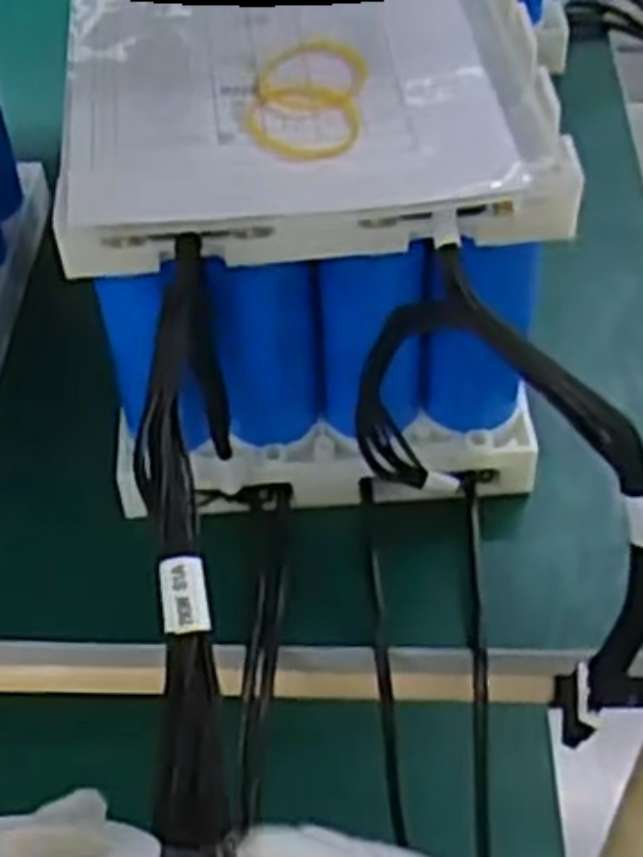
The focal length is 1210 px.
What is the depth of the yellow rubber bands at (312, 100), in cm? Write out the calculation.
Edge pixels: (243, 114), (361, 114)
Physical size ≈ 4.2 cm
Size in the image = 361 - 243 = 118 px
Distance from the camera = focal length * physical size / size in the image = 1210 * 4.2 / 118 = 43.1 cm
